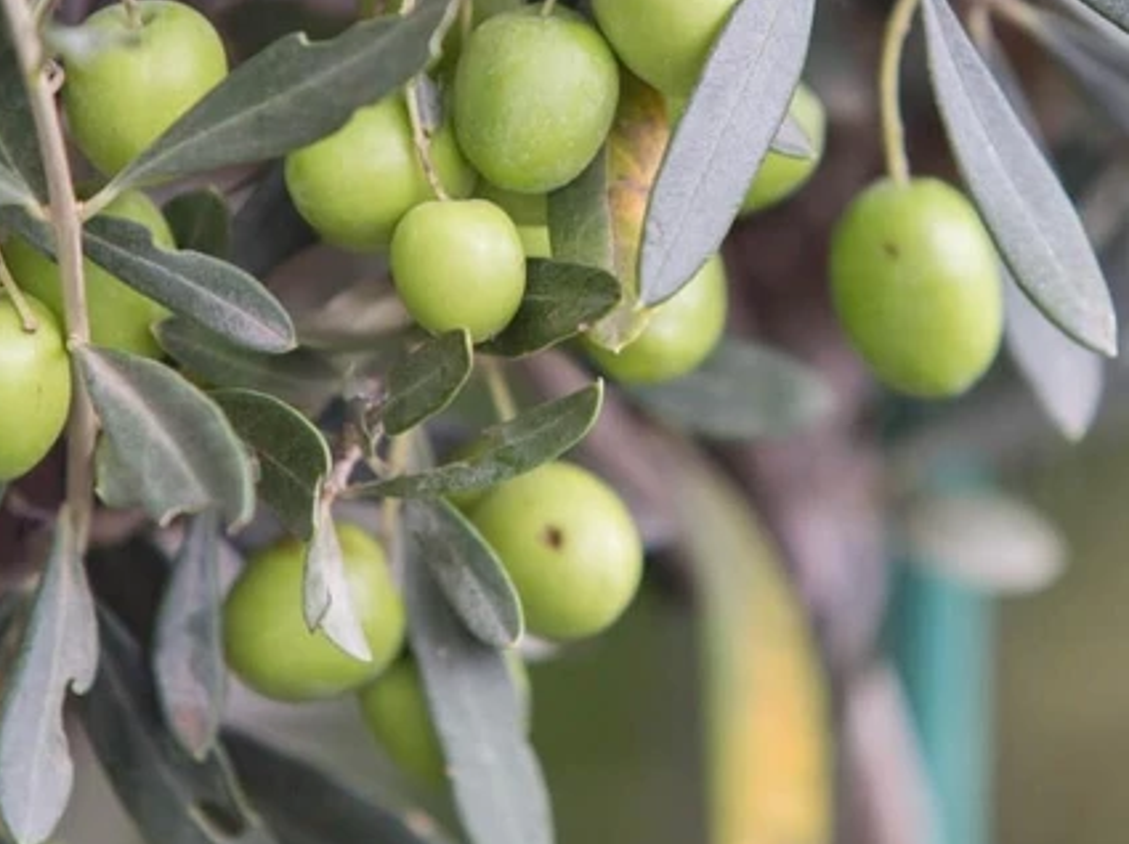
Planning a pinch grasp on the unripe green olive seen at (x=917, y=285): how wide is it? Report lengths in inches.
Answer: roughly 0.8 in
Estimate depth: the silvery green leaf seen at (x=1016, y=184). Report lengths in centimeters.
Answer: roughly 30.4 cm
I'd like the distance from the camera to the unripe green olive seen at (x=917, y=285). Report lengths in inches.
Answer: roughly 13.2 in
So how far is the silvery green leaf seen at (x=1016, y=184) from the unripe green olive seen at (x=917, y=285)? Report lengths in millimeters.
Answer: roughly 34 mm
